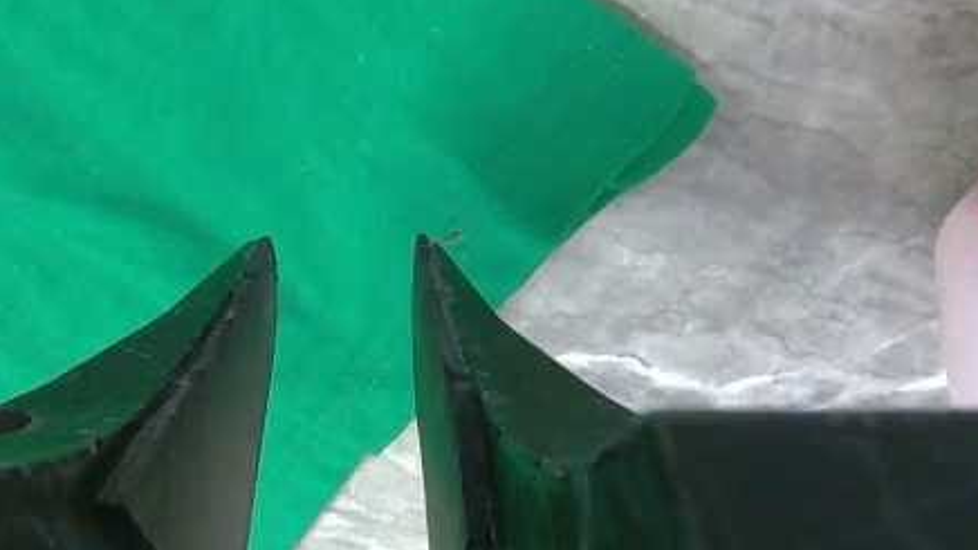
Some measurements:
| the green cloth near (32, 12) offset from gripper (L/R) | Left 7.1 cm. |
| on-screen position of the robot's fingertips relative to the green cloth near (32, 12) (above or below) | Below. |
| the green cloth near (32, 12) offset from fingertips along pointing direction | 6.7 cm. |
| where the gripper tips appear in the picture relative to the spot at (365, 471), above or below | Above. |
